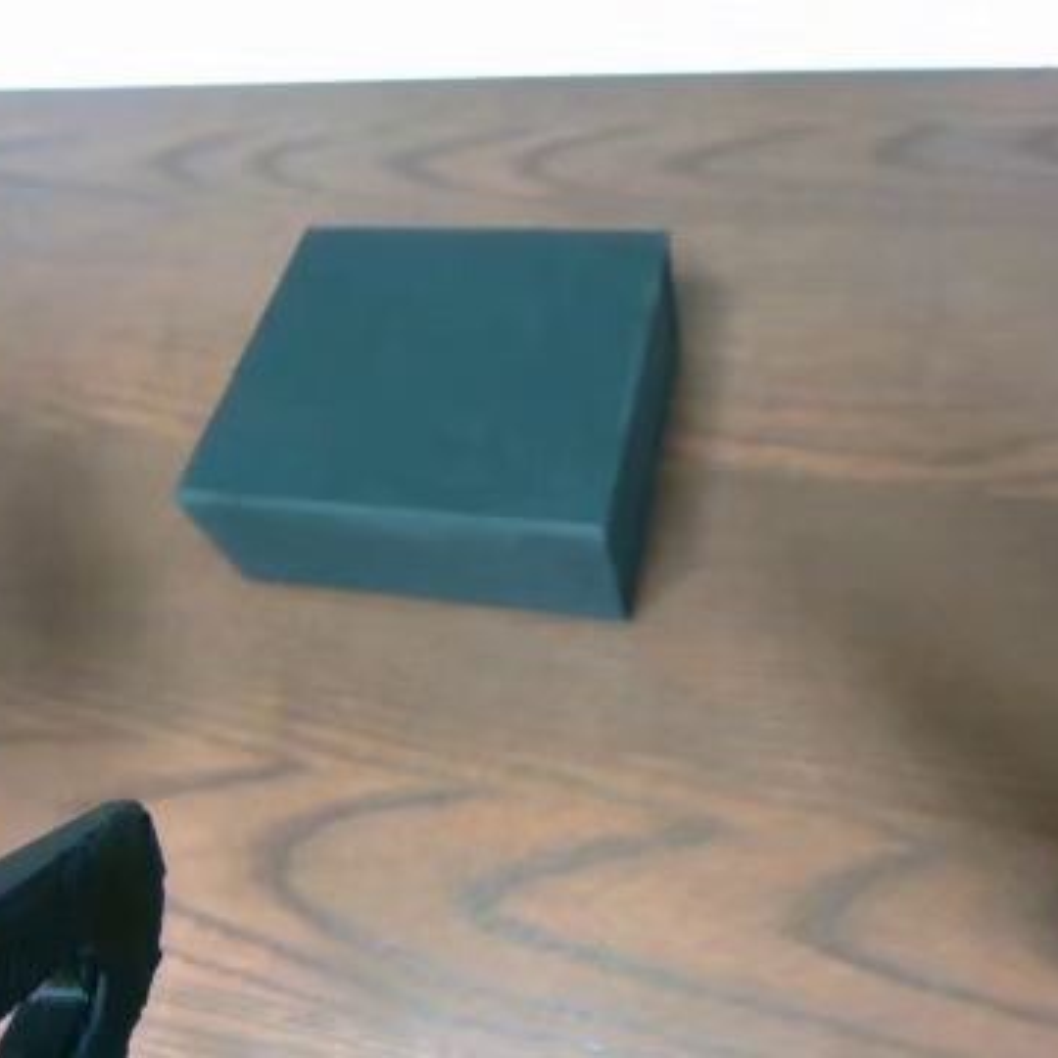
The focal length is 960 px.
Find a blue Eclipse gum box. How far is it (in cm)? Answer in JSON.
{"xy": [424, 465], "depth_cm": 41.8}
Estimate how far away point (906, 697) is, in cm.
42.2
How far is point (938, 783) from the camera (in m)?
0.400
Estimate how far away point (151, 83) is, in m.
0.792
